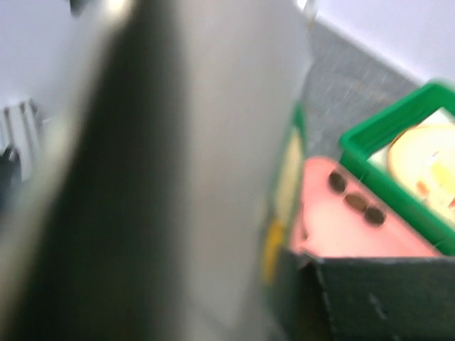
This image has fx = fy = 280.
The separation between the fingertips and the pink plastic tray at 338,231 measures 0.295 m.
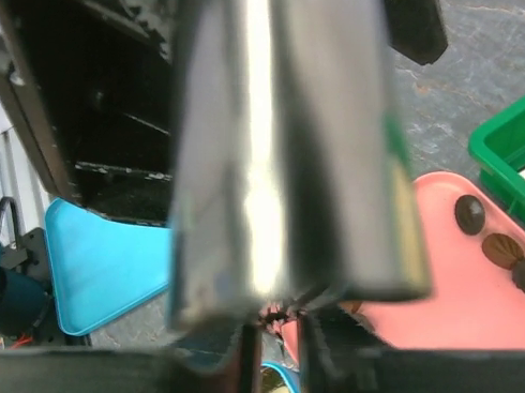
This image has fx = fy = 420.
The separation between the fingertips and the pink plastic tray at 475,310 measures 0.254 m.
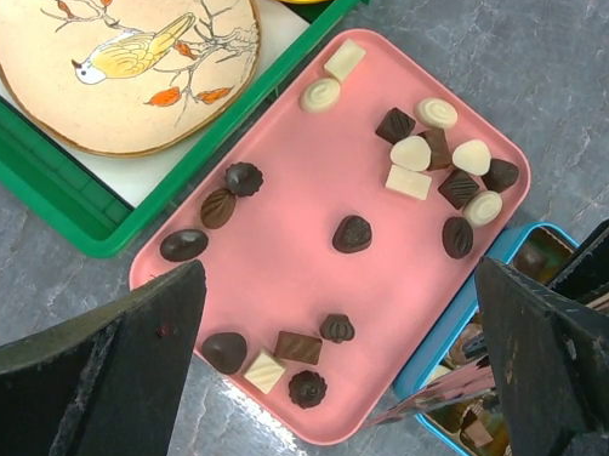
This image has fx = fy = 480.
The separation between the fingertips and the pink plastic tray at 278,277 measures 0.250 m.
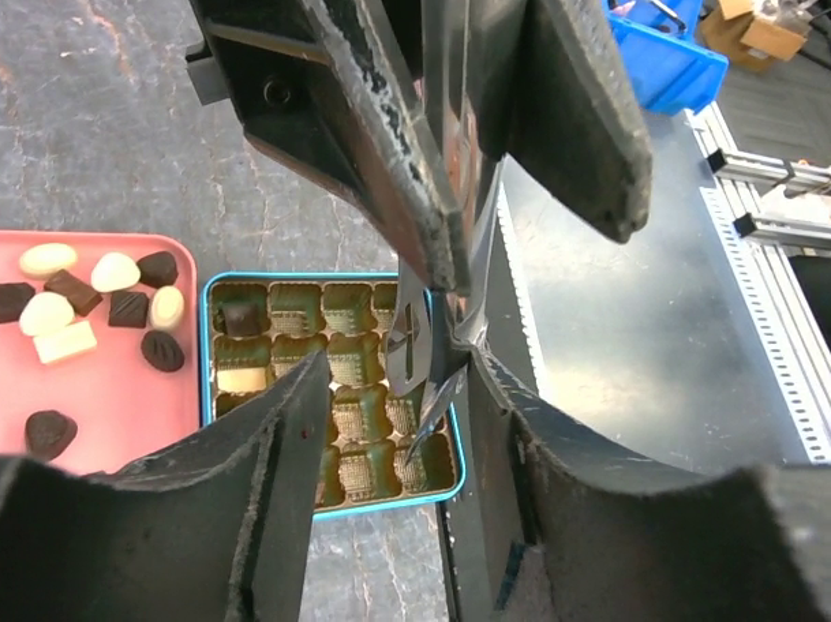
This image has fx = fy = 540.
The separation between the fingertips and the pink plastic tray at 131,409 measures 0.316 m.
